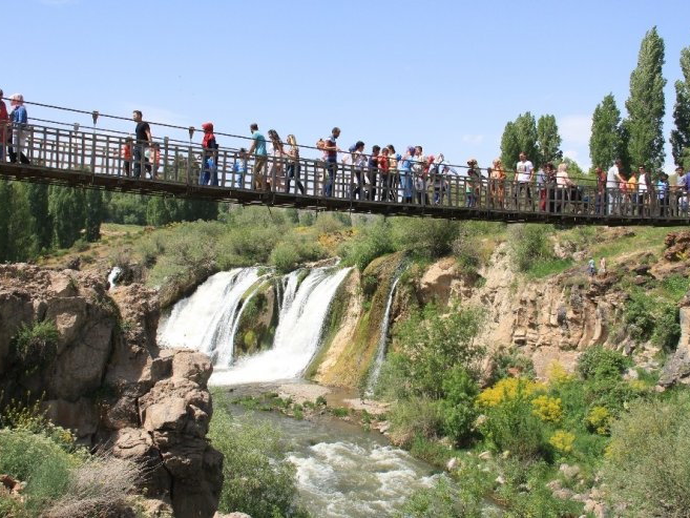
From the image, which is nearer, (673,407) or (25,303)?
(25,303)

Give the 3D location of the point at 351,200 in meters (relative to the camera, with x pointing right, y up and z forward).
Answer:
(0.15, 1.36, 19.64)

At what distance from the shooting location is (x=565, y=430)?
2604 cm

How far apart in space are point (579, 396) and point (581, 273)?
629 cm

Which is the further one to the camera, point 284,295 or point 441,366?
point 284,295

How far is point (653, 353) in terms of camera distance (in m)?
26.6

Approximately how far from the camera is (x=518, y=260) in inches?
1391

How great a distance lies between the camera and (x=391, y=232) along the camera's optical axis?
4265 cm

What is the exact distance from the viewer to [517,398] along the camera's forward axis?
88.0ft

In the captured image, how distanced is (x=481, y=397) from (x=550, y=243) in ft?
31.2

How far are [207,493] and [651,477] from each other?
30.2 feet

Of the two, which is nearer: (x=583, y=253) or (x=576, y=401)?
(x=576, y=401)

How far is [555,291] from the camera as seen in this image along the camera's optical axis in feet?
105

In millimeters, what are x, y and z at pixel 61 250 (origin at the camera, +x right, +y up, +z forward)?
(-24513, 727, 73768)

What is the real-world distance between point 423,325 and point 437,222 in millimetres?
7367

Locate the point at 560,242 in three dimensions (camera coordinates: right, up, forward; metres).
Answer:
(9.07, 0.71, 35.51)

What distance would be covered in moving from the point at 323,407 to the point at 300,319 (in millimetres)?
9202

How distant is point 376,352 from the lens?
124 feet

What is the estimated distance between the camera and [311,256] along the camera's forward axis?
5130 cm

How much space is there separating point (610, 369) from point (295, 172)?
1345cm

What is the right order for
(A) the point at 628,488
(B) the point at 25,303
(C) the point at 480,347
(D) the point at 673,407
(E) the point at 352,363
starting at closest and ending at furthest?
(B) the point at 25,303 → (A) the point at 628,488 → (D) the point at 673,407 → (C) the point at 480,347 → (E) the point at 352,363

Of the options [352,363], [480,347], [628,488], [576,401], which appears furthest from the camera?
[352,363]

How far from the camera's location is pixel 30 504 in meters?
10.9
